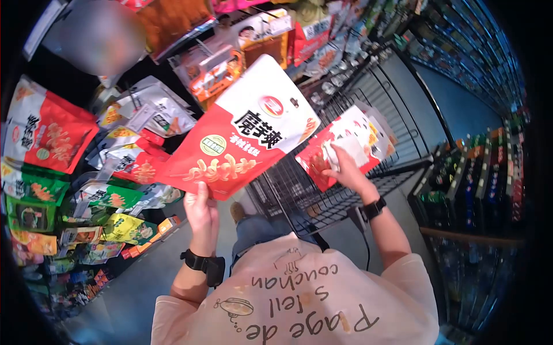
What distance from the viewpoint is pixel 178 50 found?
1.109 feet

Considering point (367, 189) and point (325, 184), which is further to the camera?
point (325, 184)

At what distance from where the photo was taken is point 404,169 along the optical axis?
21.74 inches

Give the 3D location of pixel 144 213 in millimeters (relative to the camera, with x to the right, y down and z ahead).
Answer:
(-775, 315, 886)

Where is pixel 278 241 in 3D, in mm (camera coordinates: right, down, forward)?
(28, 196, 416)

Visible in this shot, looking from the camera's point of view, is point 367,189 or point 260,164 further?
point 367,189

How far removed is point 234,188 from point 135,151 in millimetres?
296

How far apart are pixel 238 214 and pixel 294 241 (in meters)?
0.914

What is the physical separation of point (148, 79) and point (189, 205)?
0.333 meters

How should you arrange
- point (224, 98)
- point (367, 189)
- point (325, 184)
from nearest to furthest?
point (224, 98) → point (367, 189) → point (325, 184)

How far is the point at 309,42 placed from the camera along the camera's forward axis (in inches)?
19.61

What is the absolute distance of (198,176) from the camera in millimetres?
282

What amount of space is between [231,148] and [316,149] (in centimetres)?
44.2

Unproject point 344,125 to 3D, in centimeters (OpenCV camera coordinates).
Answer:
(29.6, -14.8, 62.4)

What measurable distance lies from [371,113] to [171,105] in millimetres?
693

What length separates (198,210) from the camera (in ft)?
0.957

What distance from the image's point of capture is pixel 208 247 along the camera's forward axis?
29.6 cm

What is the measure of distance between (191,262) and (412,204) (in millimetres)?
1723

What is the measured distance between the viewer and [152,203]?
769 mm

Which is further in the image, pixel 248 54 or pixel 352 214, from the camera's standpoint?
pixel 248 54

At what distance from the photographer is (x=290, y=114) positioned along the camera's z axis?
0.821 ft

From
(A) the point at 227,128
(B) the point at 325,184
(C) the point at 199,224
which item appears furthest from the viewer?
(B) the point at 325,184

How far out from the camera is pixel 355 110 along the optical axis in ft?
2.006
